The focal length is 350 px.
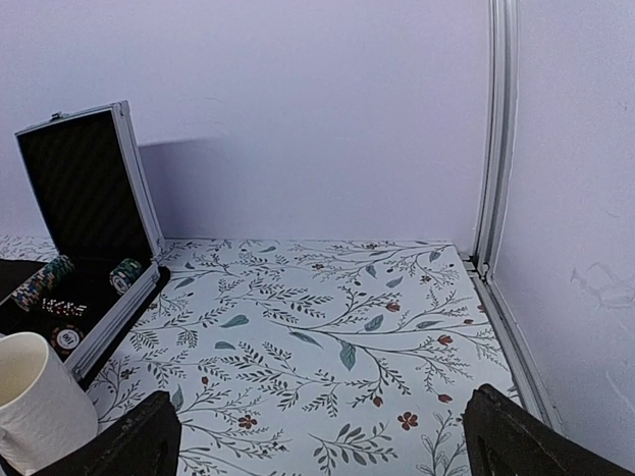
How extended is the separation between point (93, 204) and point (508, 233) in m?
0.576

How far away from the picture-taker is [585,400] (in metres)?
0.219

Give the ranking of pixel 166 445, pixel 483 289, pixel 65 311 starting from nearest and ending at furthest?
pixel 166 445 < pixel 65 311 < pixel 483 289

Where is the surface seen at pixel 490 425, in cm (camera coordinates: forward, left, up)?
(8.0, -4.9, -5.3)

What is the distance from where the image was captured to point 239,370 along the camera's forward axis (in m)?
0.300

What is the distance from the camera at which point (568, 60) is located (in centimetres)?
24.4

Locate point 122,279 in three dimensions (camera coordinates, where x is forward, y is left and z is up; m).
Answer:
(0.381, 0.240, -0.052)

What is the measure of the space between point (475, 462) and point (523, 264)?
369 mm

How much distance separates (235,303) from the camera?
15.60 inches

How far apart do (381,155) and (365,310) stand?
0.216m

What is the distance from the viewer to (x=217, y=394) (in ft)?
0.893

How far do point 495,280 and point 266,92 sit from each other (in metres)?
0.420

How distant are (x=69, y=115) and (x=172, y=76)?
168mm

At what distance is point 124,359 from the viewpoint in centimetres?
30.5

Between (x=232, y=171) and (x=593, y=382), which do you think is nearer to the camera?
(x=593, y=382)

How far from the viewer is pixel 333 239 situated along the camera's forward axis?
0.529 meters

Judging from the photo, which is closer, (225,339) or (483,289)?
(225,339)

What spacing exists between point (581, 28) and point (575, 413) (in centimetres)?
34.8

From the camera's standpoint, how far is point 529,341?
0.346 m

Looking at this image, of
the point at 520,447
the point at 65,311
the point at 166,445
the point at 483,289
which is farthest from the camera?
the point at 483,289

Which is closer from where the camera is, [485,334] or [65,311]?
[485,334]

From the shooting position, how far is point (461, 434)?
0.724 feet

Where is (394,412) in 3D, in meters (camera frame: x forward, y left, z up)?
(0.249, -0.062, -0.139)
